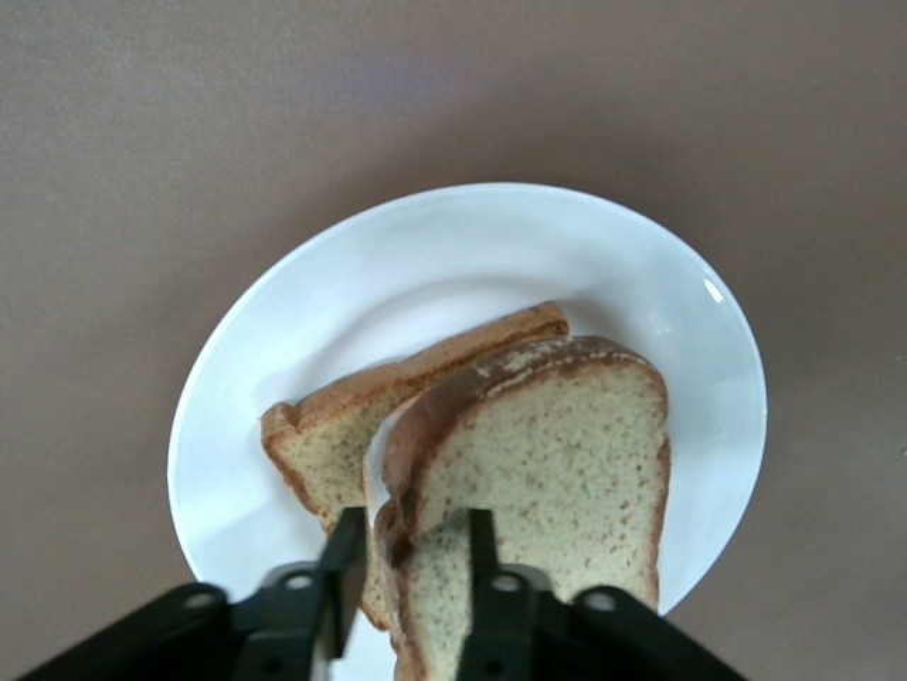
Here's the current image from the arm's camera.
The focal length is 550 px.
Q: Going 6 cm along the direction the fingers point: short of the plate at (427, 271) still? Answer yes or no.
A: no
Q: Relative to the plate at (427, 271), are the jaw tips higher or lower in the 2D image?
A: lower
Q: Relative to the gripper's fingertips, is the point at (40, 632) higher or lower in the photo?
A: lower
